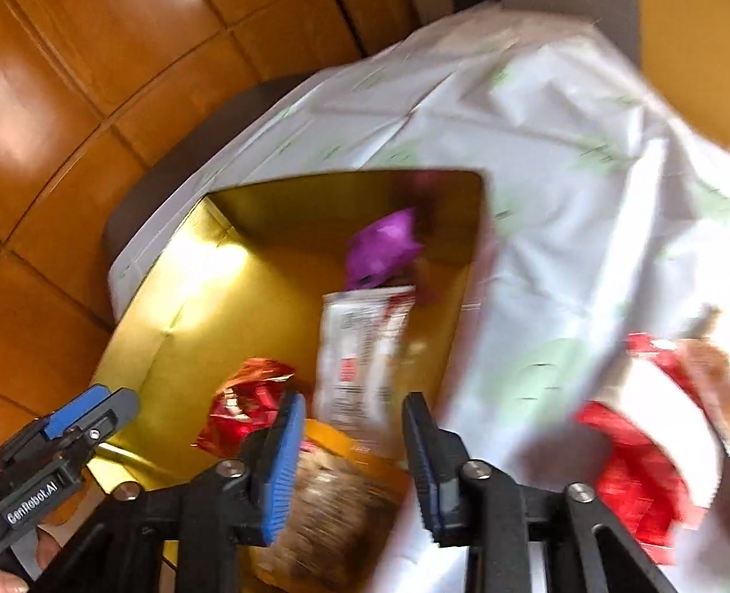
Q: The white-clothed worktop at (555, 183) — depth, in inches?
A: ~9.2 inches
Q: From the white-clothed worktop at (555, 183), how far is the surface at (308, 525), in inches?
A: ~10.9 inches
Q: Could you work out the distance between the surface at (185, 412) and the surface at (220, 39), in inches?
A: ~35.1 inches
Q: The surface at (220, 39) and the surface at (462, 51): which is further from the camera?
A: the surface at (220, 39)
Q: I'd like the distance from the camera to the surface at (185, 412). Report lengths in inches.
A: ~9.4 inches
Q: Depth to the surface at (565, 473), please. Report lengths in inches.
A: ~5.4 inches
